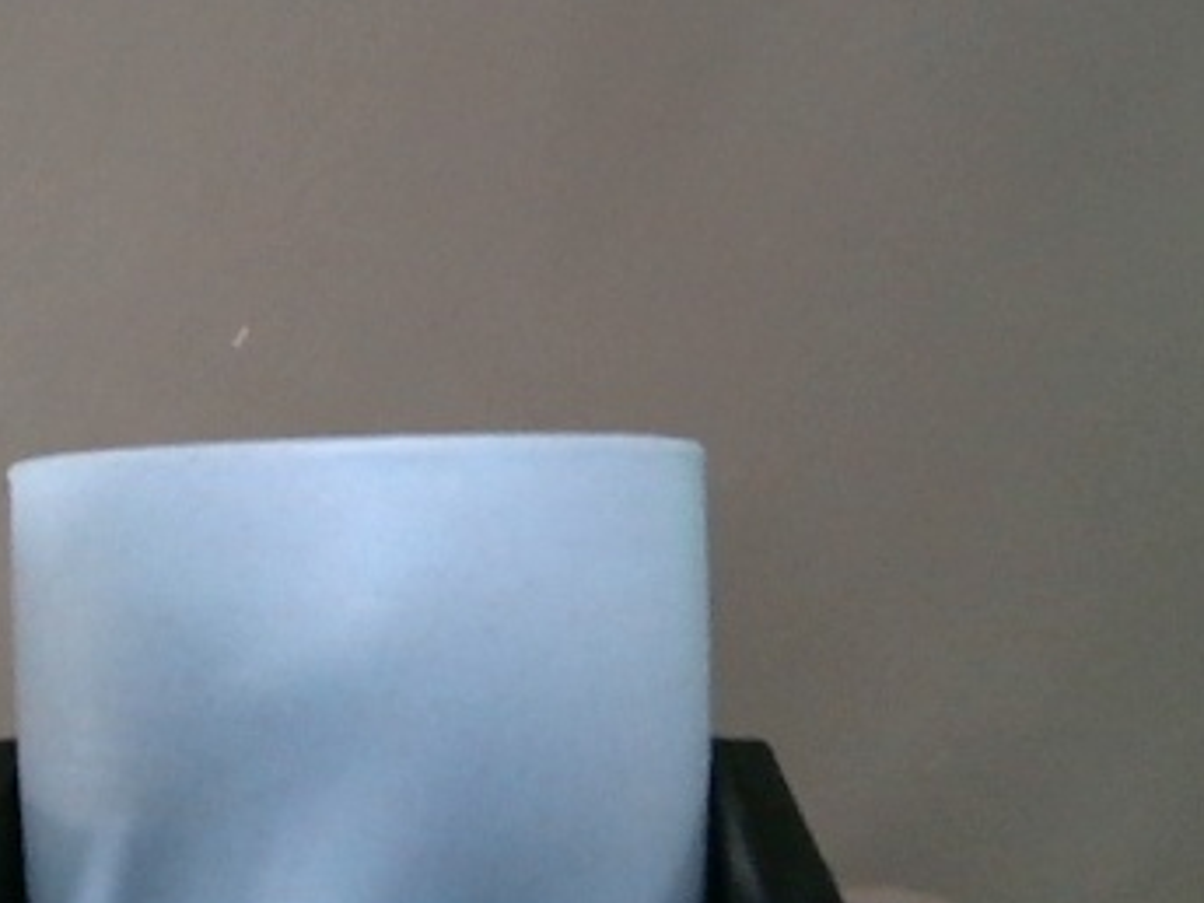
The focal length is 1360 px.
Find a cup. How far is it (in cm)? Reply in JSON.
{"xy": [362, 694], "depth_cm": 11.6}
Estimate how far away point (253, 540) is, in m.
0.12
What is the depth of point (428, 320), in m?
0.53
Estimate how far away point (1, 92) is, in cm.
50.9
